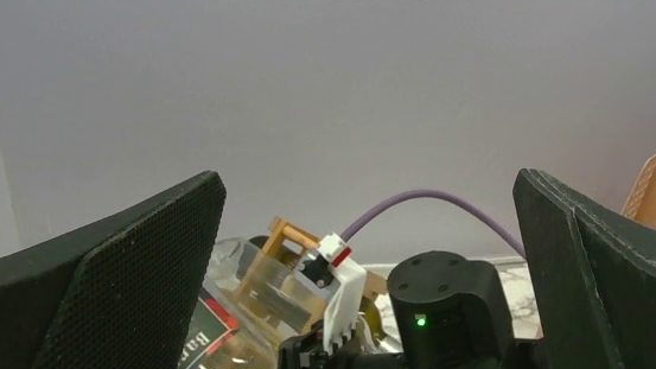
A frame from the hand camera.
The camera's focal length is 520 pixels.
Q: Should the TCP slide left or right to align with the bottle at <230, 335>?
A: I'd say left.
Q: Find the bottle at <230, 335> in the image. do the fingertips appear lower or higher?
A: The fingertips are higher in the image.
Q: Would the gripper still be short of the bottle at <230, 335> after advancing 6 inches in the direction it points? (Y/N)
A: N
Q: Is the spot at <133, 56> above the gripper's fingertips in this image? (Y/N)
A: Y.
